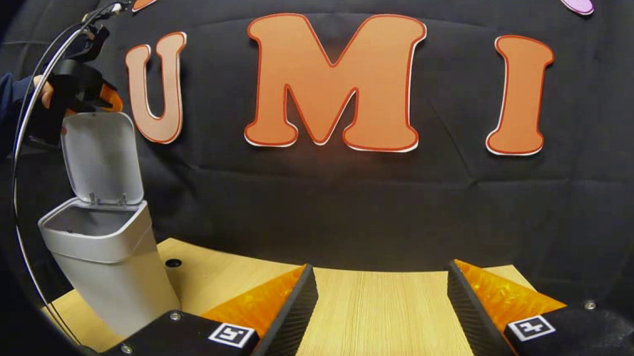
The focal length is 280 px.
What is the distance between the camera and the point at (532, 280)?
That's 542 mm.
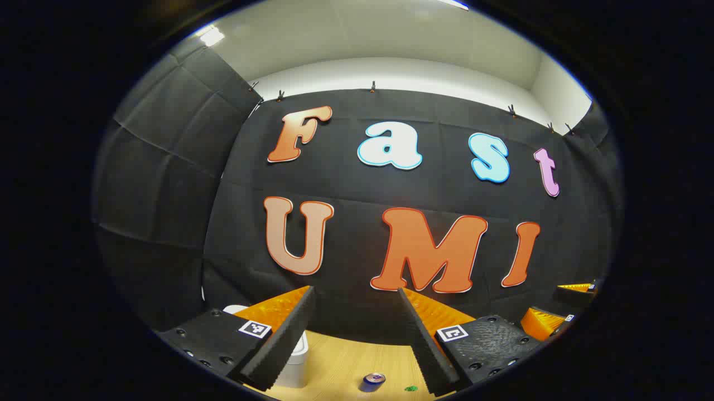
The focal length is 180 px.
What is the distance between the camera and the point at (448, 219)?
That's 527 mm.
